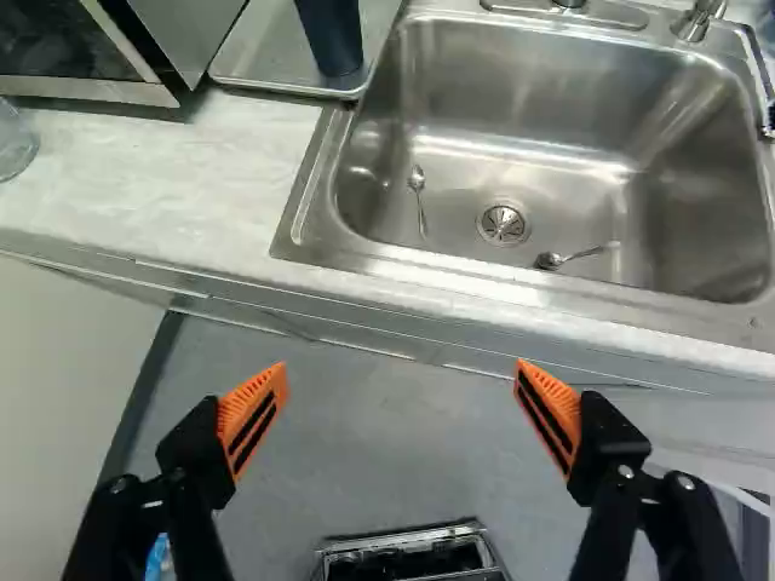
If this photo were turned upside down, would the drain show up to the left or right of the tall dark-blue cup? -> Left
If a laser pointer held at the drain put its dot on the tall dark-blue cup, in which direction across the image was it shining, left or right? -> Left
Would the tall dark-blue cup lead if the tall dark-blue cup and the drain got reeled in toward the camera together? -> Yes
